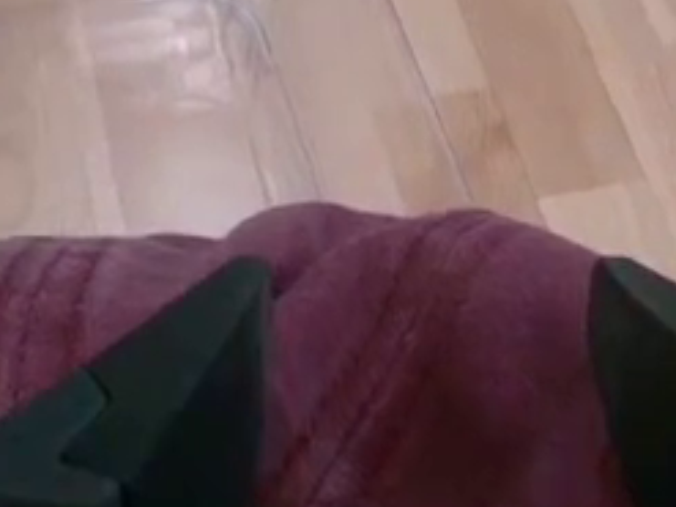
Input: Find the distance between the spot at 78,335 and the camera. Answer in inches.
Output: 5.0 inches.
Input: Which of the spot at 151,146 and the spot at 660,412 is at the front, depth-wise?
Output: The spot at 660,412.
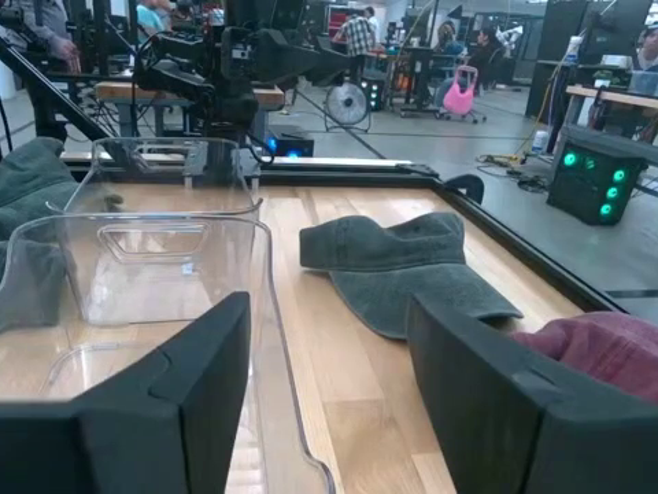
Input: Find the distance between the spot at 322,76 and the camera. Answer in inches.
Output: 21.1 inches.
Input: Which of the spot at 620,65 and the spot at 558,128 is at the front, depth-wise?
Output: The spot at 620,65.
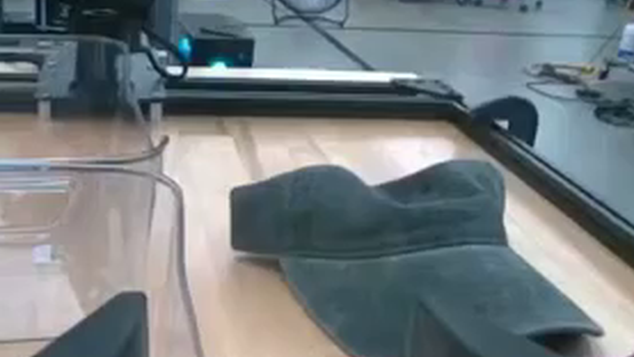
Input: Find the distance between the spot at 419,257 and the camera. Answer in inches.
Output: 17.4 inches.
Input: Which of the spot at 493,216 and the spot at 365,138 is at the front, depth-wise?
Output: The spot at 493,216.
